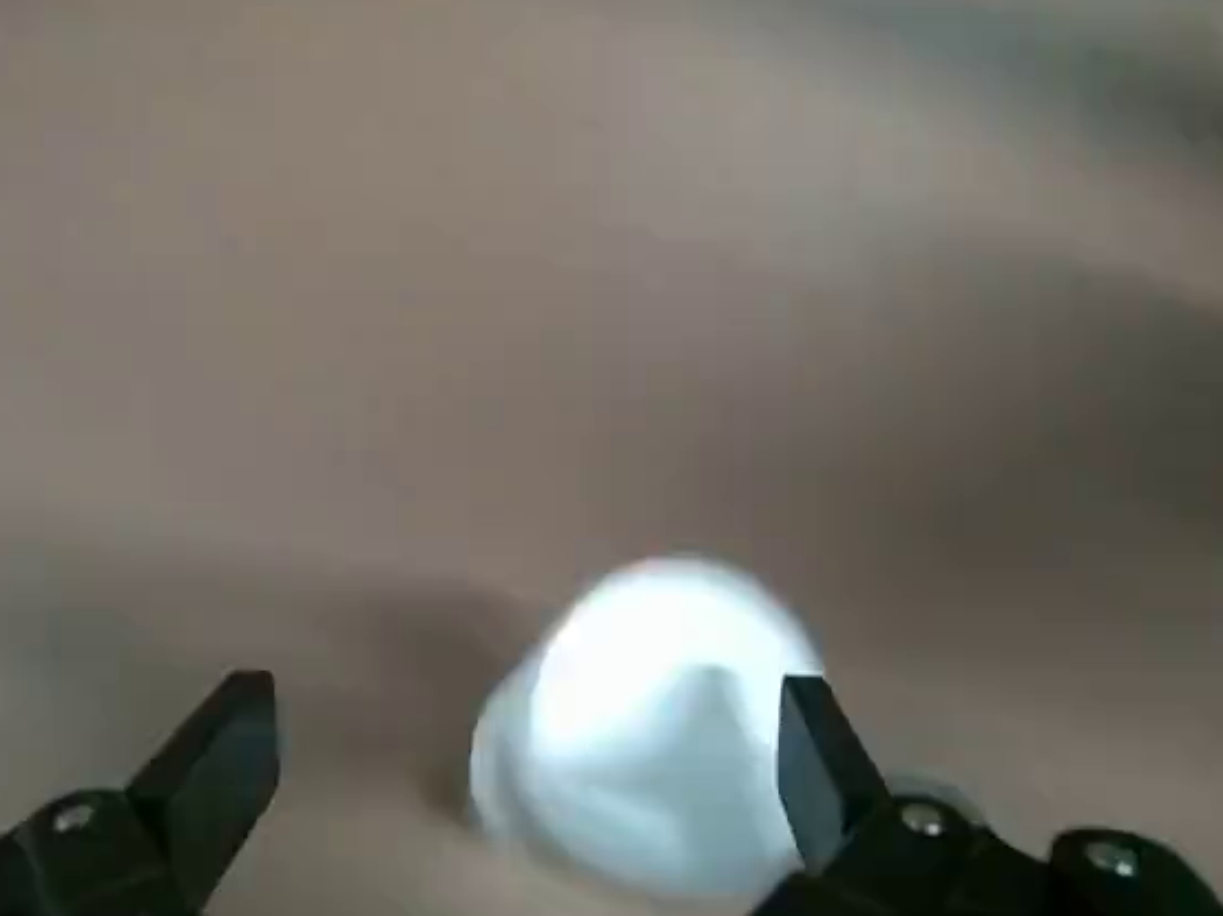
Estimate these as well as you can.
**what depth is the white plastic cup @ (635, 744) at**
15.4 cm.

